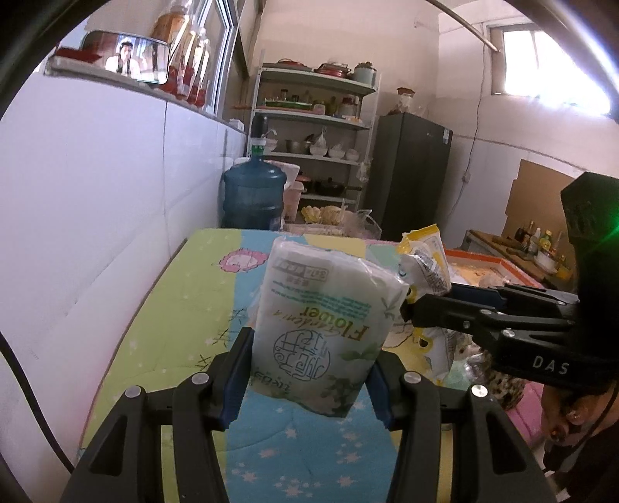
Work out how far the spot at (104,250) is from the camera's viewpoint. 17.4cm.
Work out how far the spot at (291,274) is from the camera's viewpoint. 8.6cm.
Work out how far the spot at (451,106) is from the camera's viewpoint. 167.0cm.
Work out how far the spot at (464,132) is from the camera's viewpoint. 160.7cm.
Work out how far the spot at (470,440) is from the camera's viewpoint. 4.4cm.
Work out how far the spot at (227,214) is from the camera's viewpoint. 92.6cm.
